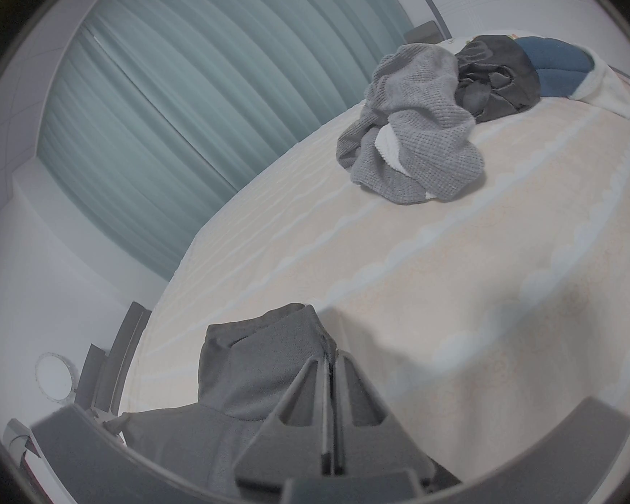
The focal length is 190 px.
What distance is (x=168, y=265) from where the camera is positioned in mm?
1804

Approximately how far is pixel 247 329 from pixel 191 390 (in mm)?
158

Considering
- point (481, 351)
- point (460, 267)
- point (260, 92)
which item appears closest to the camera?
point (481, 351)

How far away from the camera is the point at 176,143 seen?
3.417 ft

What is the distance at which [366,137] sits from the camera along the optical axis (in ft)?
0.68

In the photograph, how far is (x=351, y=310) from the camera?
131 mm

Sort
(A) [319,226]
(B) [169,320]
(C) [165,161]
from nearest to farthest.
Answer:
(A) [319,226] < (B) [169,320] < (C) [165,161]

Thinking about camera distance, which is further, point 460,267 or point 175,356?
point 175,356

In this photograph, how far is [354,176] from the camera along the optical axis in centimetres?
19.2

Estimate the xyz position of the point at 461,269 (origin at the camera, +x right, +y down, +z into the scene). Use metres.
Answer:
(0.091, 0.010, 0.096)

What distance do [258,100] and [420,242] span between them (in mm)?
1313

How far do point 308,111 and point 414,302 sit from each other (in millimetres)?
1304

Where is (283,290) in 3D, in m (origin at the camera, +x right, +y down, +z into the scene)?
(-0.034, 0.040, 0.196)

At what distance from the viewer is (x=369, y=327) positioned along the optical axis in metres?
0.11

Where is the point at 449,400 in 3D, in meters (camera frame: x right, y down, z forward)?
(0.064, 0.071, 0.061)

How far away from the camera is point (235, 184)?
1.30m

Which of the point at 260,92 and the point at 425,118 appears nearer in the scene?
the point at 425,118

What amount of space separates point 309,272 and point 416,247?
10.3cm

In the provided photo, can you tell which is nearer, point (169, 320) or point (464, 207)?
point (464, 207)

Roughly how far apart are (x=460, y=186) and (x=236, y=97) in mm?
1351

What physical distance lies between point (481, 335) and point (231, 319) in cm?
25.5

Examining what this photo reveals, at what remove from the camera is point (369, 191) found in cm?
20.7

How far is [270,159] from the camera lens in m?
1.21
